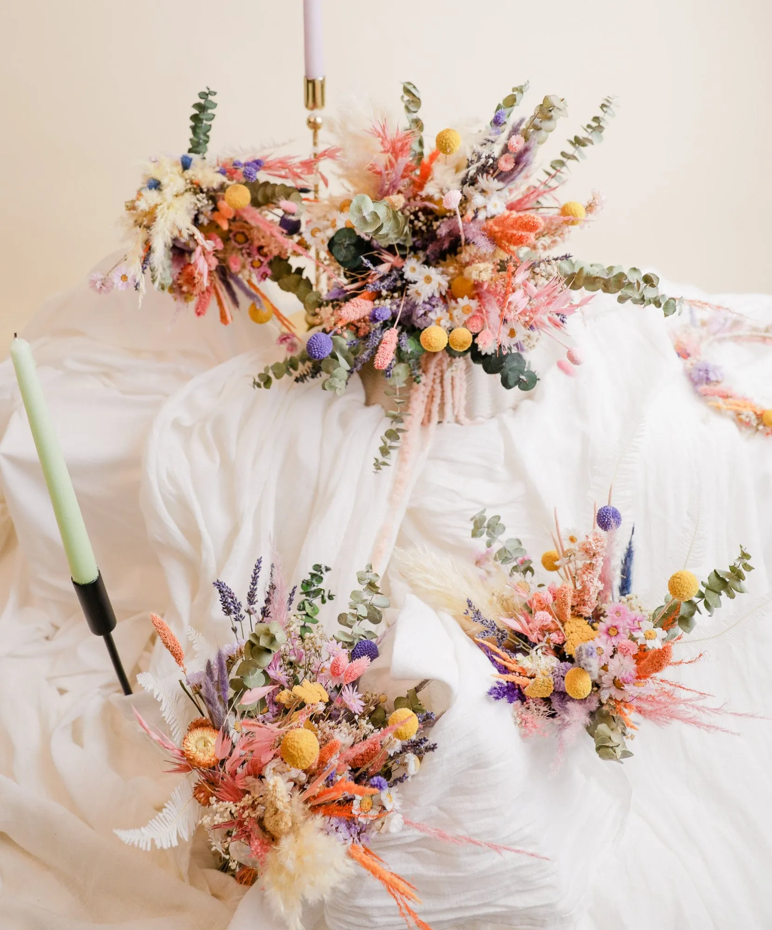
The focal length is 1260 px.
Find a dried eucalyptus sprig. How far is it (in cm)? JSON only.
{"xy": [616, 283], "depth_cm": 132.3}
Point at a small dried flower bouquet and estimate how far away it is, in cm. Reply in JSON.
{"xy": [594, 638], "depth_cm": 113.9}
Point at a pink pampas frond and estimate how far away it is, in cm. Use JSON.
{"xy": [470, 840], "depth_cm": 110.8}
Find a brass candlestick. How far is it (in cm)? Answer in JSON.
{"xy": [314, 127], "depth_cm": 150.9}
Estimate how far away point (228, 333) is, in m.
1.579
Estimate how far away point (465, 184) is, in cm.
132.0
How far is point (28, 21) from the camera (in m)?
2.004
